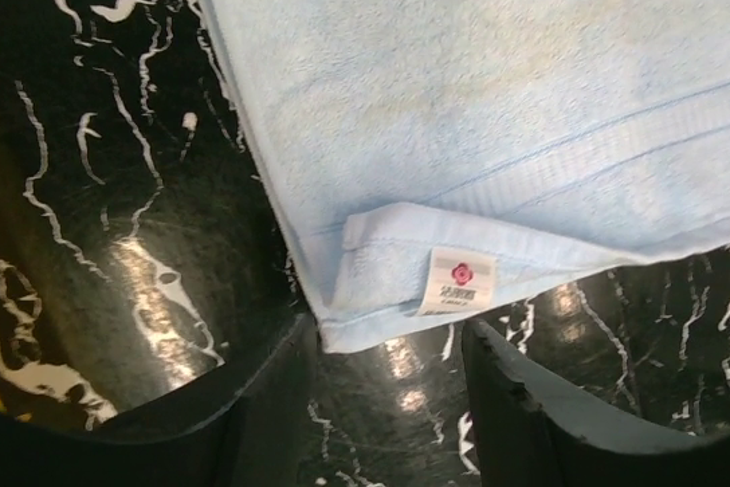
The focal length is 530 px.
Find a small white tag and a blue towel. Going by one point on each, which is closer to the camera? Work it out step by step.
Small white tag: at (460, 285), depth ~ 22.4 cm
Blue towel: at (576, 107), depth ~ 24.8 cm
Comparison: 22.4 < 24.8
Answer: small white tag
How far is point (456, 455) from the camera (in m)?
0.271
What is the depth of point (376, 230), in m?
0.210
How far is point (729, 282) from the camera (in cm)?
30.0
